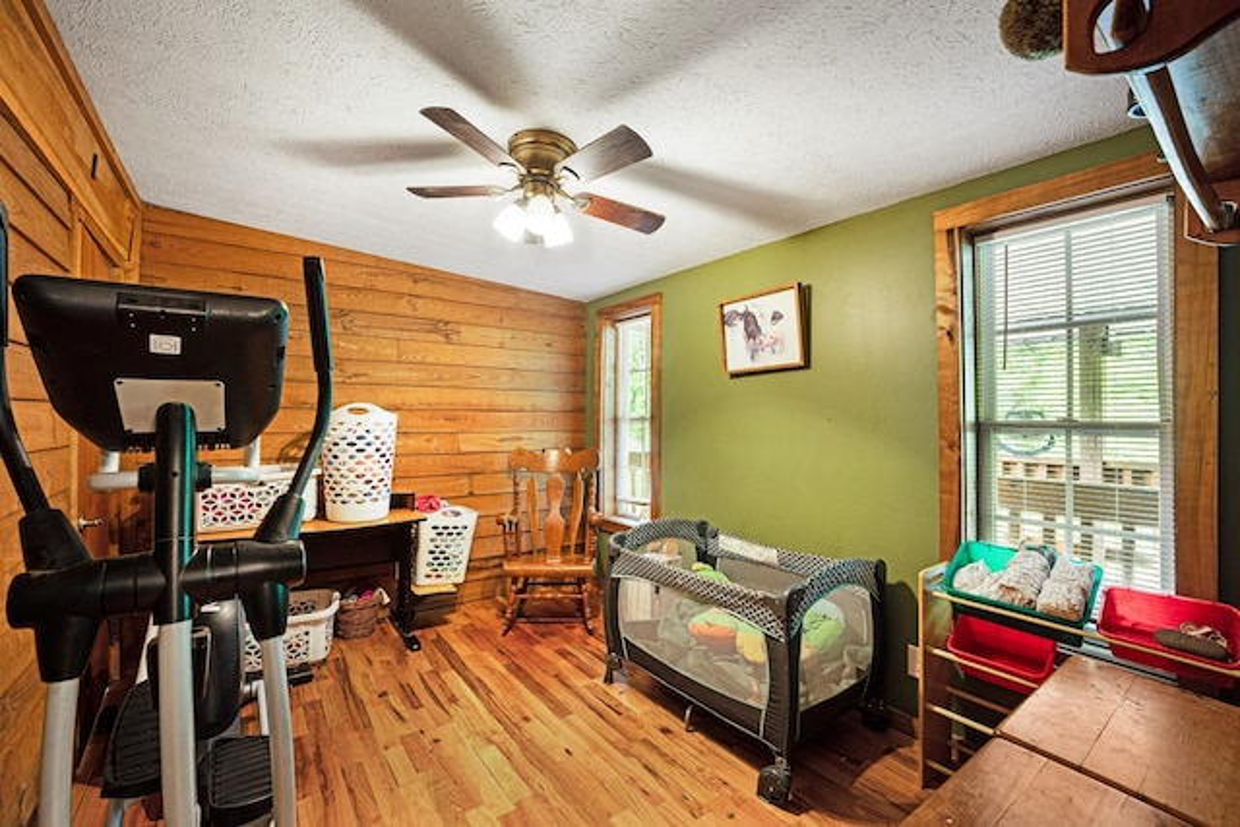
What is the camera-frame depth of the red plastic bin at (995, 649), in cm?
180.6
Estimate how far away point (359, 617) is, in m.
2.88
